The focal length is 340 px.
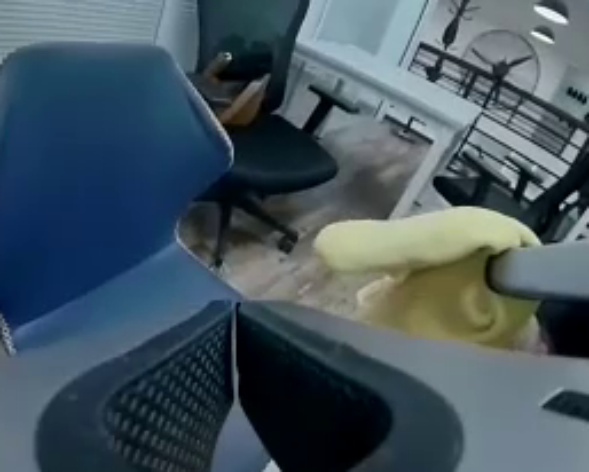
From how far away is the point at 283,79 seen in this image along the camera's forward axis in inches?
52.30

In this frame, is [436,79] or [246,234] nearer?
[246,234]

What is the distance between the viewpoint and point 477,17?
9.625 ft

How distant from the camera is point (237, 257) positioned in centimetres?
135.9

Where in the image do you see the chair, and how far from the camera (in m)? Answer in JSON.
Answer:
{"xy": [83, 195], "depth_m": 0.393}

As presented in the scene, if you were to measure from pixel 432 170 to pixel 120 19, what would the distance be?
4.363ft

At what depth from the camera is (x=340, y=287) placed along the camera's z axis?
4.823 ft

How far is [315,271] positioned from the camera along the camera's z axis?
4.871 feet

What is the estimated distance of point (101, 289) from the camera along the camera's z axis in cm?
53.5

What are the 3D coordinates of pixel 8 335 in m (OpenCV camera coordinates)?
(-0.387, 0.167, 0.399)

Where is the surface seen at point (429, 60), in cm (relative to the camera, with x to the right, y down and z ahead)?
(149.8, -175.6, 331.2)

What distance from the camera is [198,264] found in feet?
2.220

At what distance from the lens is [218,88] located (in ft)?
3.275

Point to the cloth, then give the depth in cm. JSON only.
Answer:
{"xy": [429, 264], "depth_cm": 19.3}

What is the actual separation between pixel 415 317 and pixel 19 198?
1.267ft

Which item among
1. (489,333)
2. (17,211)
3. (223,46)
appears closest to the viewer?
(489,333)

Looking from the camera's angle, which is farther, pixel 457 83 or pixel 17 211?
pixel 457 83

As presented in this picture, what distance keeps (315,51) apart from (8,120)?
142.4cm

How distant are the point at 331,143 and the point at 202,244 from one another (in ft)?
5.347
